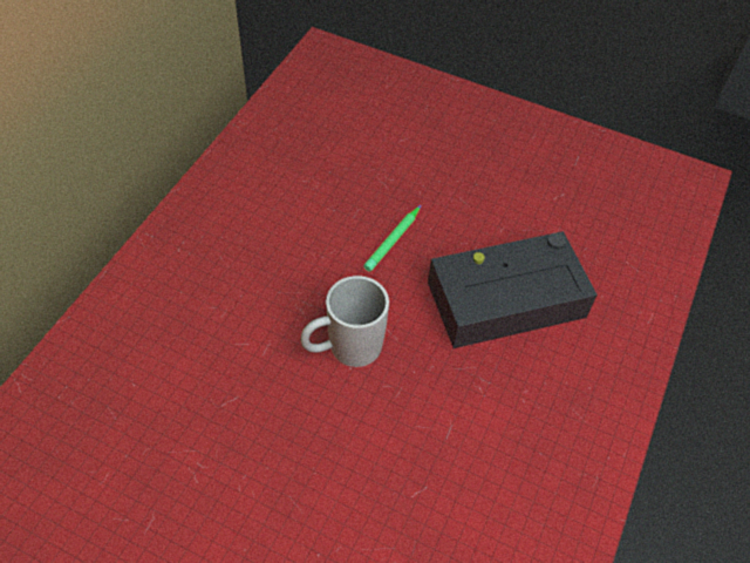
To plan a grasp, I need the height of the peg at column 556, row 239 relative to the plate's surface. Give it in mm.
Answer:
7
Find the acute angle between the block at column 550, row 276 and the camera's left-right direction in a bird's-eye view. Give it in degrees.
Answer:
16
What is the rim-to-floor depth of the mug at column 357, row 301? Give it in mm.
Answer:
96
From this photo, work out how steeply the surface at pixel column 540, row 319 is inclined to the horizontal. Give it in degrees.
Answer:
90
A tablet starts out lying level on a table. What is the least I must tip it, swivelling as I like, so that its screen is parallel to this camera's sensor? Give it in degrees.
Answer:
35
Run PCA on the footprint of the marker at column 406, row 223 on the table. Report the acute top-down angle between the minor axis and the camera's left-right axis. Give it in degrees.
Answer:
31
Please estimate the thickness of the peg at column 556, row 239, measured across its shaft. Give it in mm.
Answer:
23
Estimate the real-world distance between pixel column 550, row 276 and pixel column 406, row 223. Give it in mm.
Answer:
218
